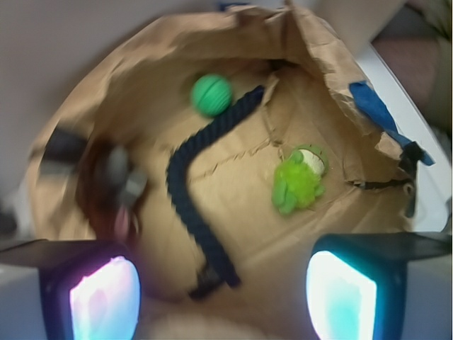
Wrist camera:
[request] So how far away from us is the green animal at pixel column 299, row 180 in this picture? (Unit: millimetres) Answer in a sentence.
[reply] From the viewpoint of this photo, the green animal at pixel column 299, row 180 is 206 mm away.
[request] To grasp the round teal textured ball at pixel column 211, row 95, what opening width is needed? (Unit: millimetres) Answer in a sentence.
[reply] The width of the round teal textured ball at pixel column 211, row 95 is 43 mm.
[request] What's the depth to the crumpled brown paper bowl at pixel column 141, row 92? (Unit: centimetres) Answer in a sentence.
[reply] The range from the camera to the crumpled brown paper bowl at pixel column 141, row 92 is 23.0 cm.
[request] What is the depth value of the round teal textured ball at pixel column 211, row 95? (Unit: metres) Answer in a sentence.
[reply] The depth of the round teal textured ball at pixel column 211, row 95 is 0.231 m.
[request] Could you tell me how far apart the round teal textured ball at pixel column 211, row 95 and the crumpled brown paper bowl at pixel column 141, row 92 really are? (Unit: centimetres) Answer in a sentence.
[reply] The distance from the round teal textured ball at pixel column 211, row 95 to the crumpled brown paper bowl at pixel column 141, row 92 is 7.0 cm.
